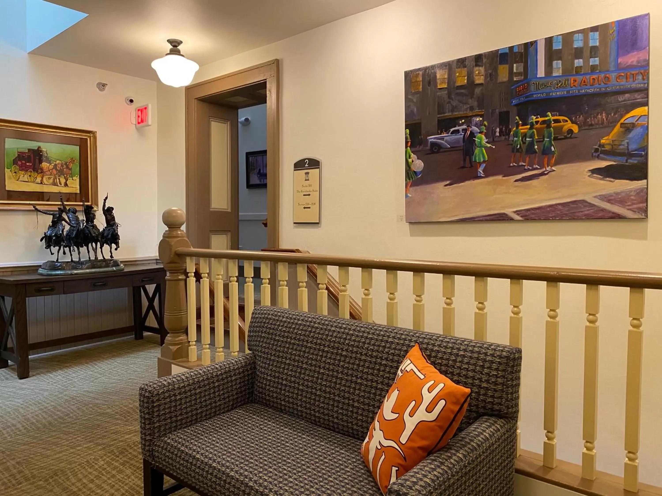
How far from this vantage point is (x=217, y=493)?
1.64 metres

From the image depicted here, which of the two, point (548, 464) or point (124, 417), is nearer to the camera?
point (548, 464)

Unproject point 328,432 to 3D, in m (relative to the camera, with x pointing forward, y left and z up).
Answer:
(1.89, 0.01, -0.71)

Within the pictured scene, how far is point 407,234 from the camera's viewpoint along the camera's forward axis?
3.28m

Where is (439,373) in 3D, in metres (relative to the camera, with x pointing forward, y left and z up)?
(1.55, -0.34, -0.40)

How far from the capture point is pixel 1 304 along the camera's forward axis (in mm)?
4102

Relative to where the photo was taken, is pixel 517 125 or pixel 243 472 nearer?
pixel 243 472

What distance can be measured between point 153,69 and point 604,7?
153 inches

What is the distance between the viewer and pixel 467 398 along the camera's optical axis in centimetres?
143

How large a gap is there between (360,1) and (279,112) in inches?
44.0

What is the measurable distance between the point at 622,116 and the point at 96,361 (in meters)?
4.31

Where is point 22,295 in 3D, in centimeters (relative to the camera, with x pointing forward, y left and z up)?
(384, 241, -37)

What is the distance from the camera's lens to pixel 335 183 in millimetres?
3684

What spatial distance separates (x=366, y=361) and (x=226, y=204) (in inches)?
140

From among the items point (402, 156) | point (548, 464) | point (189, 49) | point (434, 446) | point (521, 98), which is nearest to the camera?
point (434, 446)

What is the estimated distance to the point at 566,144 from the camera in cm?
260

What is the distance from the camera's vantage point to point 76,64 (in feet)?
15.2

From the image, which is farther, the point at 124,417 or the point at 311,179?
the point at 311,179

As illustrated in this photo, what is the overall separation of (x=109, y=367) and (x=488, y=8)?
12.8 ft

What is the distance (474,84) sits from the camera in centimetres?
293

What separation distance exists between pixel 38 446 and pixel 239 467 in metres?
1.72

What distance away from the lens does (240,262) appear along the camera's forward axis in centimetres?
653

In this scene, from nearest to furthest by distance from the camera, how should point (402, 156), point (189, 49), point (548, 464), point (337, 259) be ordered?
point (548, 464)
point (337, 259)
point (402, 156)
point (189, 49)
